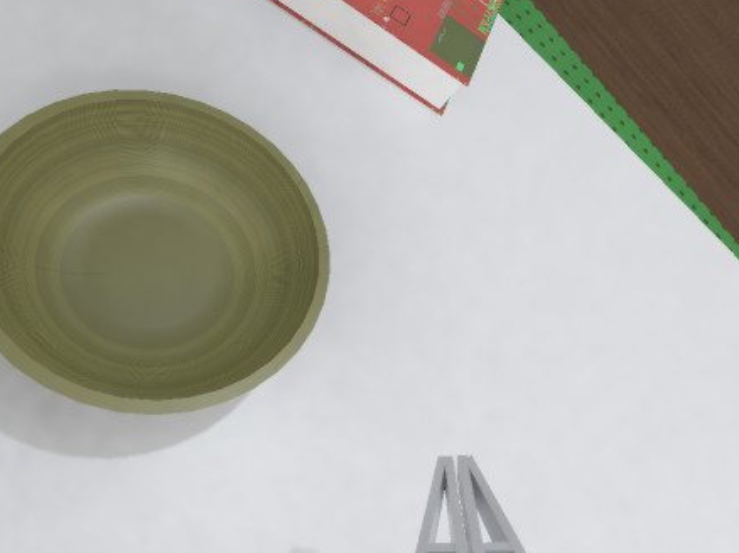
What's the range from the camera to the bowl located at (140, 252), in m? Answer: Maybe 0.165 metres.
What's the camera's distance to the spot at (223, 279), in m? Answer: Looks like 0.172 metres.
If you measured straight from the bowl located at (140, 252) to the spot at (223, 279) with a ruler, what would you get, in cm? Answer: Straight line: 2.2 centimetres.
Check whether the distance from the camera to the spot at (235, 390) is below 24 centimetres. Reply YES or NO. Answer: YES
